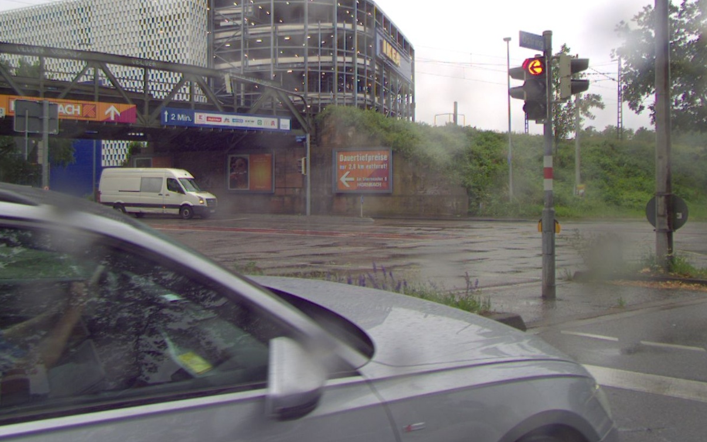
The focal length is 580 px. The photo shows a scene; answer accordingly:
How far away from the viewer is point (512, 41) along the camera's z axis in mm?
7945

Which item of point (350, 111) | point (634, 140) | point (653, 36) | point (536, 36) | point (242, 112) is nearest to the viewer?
point (536, 36)

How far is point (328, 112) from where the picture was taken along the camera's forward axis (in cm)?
3861

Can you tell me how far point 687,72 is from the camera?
169 feet

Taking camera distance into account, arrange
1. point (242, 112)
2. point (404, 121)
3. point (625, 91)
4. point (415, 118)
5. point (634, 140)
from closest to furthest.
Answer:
point (242, 112) < point (404, 121) < point (415, 118) < point (625, 91) < point (634, 140)

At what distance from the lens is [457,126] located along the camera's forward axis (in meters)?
46.1

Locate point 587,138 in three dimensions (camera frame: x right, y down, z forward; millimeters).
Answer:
(21183, -7535, 56350)

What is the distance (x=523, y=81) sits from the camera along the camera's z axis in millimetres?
8045

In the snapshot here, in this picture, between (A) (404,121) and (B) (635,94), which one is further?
(B) (635,94)

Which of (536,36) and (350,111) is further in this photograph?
(350,111)

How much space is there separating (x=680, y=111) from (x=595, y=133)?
6990mm

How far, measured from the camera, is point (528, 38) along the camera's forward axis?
7901 mm

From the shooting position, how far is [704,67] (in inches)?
1992

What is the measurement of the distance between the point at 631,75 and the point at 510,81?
5430 cm

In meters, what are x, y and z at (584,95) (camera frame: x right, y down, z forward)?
(16.64, -8.94, 44.49)

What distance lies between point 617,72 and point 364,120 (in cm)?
3542

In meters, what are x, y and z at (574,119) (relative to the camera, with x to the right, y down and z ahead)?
(14.00, -6.34, 39.07)

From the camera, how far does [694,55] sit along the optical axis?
166ft

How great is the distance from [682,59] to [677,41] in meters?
8.39

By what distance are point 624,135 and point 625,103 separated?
17.5ft

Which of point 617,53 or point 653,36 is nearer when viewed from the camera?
point 653,36

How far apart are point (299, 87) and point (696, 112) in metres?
44.2

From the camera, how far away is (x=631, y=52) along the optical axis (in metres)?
55.5
